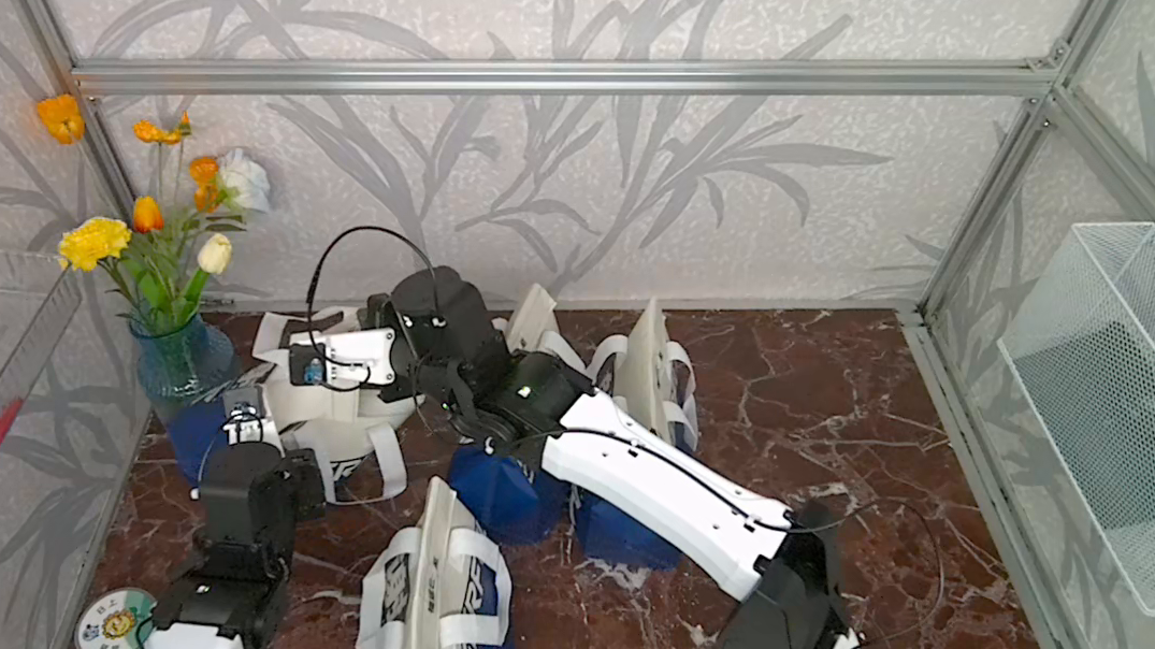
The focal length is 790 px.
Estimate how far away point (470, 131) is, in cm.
104.6
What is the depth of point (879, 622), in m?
0.912
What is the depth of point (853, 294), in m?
1.272
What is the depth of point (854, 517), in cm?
100.7
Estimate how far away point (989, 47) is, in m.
0.957
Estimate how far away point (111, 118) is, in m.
1.011
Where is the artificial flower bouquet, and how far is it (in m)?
(159, 262), 0.932 m
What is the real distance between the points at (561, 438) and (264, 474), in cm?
23.4
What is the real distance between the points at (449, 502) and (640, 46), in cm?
60.0
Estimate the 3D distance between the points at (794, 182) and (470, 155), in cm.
45.6
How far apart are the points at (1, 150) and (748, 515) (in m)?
0.866
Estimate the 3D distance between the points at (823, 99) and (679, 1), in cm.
23.6
